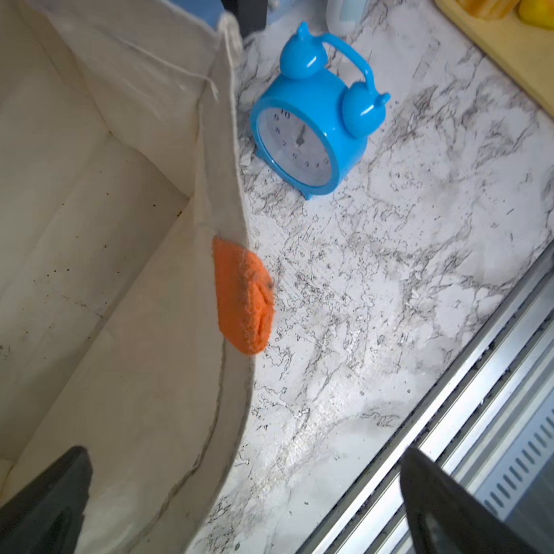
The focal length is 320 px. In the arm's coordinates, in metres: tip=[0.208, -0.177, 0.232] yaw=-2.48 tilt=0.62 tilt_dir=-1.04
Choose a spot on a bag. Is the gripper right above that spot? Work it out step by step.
Bag: at (72, 259)
Spot straight below the gripper: (218, 371)
Error right in the image ≈ -0.146 m
Error up in the image ≈ 0.104 m
Image right, in the arm's axes = (cos(yaw), sin(yaw)) = (cos(-2.48), sin(-2.48)) = (-0.789, -0.614)
Image up, in the arm's axes = (-sin(yaw), cos(yaw)) = (0.614, -0.789)
Move = error right × image right + error up × image up = -0.146 × (-0.789, -0.614) + 0.104 × (0.614, -0.789) = (0.179, 0.008) m
Goal = tip + move = (0.208, -0.177) + (0.179, 0.008) = (0.387, -0.169) m
Length of the move = √(0.179² + 0.008²) = 0.179 m
Lined up (within 0.02 m)? 0.179 ≥ 0.02, so no
